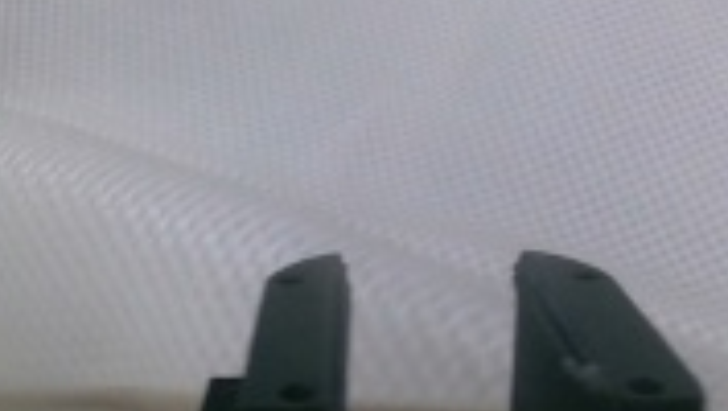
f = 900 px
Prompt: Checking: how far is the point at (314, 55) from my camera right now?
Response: The point at (314, 55) sits about 303 millimeters away.

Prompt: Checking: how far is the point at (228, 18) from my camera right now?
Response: The point at (228, 18) sits about 319 millimeters away.

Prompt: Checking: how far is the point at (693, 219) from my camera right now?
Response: The point at (693, 219) sits about 245 millimeters away.

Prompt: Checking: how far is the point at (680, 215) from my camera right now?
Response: The point at (680, 215) sits about 246 millimeters away.

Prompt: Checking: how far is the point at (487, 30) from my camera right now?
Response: The point at (487, 30) sits about 305 millimeters away.

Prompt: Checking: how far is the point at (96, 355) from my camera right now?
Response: The point at (96, 355) sits about 188 millimeters away.

